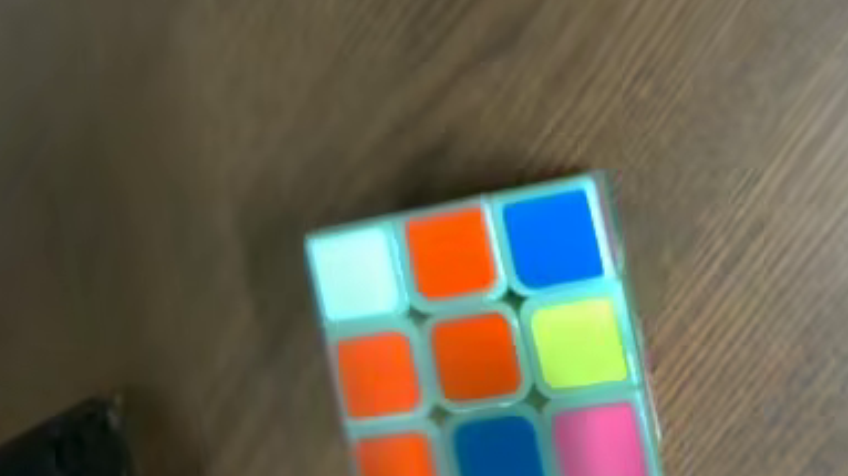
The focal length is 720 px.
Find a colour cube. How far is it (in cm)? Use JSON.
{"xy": [483, 339], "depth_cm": 12.8}
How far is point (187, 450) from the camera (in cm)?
20.6
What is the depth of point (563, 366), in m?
0.125
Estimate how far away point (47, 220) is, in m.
0.214
